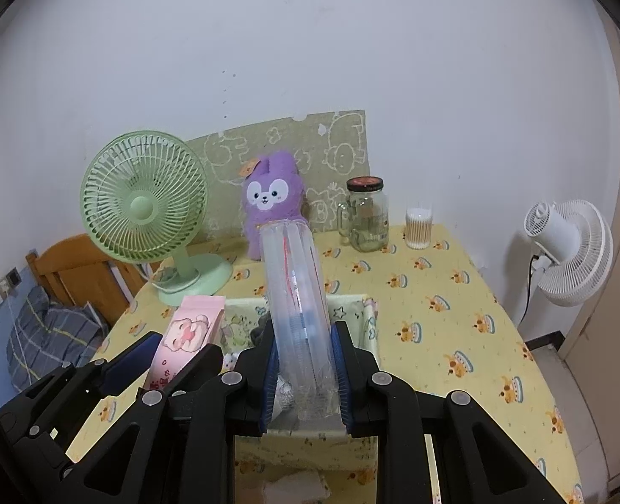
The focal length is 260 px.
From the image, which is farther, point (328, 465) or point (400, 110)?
point (400, 110)

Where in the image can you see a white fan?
(570, 248)

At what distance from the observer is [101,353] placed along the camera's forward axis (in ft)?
1.120

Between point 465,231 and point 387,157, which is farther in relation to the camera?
point 465,231

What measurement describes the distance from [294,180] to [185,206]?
23.2 cm

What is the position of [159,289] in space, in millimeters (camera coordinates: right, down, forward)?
(-315, 77, 480)

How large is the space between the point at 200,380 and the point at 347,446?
0.108 m

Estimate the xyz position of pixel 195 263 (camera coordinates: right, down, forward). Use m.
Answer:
(-0.251, 0.024, 0.532)

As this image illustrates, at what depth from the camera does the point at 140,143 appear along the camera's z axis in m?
0.294

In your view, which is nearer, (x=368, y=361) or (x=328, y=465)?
(x=368, y=361)

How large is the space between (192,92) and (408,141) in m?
0.507

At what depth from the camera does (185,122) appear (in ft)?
1.676

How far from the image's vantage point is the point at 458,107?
0.465m

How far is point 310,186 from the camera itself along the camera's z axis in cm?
58.5

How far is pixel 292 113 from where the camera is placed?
0.506 m

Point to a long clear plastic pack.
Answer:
[297,286]

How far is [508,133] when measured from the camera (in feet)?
1.553

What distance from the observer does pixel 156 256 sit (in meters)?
0.381

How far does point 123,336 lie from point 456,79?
88.8cm
